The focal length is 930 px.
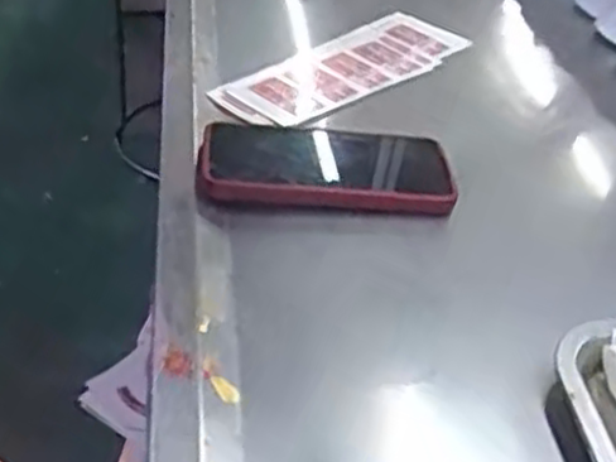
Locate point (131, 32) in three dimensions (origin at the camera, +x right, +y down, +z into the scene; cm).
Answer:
(-40.4, -45.7, 211.1)

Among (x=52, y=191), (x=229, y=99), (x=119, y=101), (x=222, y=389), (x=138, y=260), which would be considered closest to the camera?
(x=222, y=389)

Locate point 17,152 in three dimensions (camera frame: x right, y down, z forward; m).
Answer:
(-0.620, -0.169, 1.938)

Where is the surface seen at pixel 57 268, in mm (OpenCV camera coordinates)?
(-477, 71, 1735)

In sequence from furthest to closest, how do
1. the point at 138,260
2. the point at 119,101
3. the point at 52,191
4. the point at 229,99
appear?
1. the point at 119,101
2. the point at 52,191
3. the point at 138,260
4. the point at 229,99

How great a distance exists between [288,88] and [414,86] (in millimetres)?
115

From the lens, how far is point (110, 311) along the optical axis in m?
1.68

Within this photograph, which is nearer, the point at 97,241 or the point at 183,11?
the point at 183,11

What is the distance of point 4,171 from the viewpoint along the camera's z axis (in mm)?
1902

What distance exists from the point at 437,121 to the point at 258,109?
0.18 metres

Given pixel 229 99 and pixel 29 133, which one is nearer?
pixel 229 99

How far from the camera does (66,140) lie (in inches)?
75.35

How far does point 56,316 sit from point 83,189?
0.849 ft

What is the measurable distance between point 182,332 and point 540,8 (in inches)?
25.31

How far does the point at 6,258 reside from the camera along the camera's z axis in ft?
5.88

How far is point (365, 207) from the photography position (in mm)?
611

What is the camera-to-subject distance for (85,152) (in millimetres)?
1878

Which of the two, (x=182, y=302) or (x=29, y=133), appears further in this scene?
(x=29, y=133)

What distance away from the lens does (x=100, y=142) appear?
189.2 cm

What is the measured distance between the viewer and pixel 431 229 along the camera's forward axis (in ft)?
1.97

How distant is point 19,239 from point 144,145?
1.206 ft

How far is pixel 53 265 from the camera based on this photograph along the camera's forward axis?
1743 millimetres

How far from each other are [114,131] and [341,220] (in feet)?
5.05
